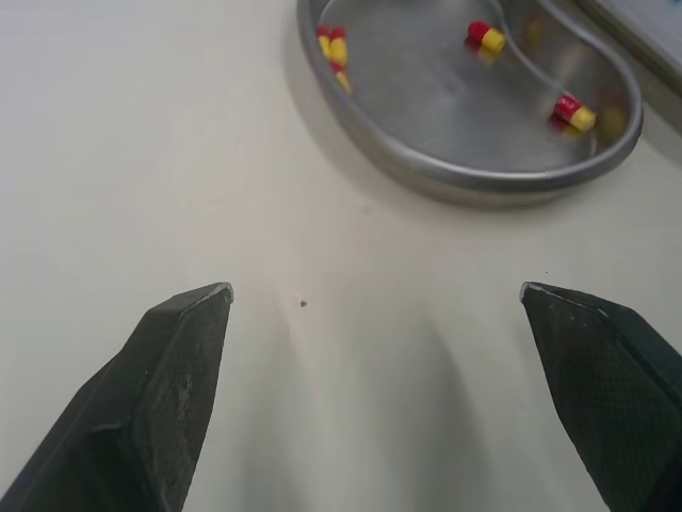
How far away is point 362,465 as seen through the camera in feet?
0.377

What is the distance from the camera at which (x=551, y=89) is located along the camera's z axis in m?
0.182

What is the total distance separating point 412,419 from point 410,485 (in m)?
0.017

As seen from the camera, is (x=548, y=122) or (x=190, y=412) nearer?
(x=190, y=412)

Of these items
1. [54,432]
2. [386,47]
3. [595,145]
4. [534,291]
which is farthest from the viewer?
[386,47]

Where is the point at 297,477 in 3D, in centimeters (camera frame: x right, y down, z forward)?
(-1.2, 6.0, 11.2)

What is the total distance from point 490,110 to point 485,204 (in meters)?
0.050

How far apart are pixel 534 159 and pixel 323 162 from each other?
0.082m

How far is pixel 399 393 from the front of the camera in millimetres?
124

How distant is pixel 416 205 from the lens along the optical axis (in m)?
0.154

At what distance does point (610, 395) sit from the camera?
0.070 meters

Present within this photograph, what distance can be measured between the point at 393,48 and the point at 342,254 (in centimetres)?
11.5

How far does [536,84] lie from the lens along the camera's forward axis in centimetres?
18.4

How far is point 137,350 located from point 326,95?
0.400 feet

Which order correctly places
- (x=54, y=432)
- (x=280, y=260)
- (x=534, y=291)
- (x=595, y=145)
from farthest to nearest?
(x=595, y=145), (x=280, y=260), (x=534, y=291), (x=54, y=432)

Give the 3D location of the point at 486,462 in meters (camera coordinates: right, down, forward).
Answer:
(0.039, 0.057, 0.114)

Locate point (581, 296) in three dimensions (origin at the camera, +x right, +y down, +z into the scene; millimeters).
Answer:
(48, 9, 85)

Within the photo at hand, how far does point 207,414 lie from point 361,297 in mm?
66

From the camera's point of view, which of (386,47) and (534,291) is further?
(386,47)

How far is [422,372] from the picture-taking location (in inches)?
5.00

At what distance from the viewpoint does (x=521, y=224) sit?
15.2cm

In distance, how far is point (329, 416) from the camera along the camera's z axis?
12.0 centimetres

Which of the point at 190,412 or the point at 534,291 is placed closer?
the point at 190,412
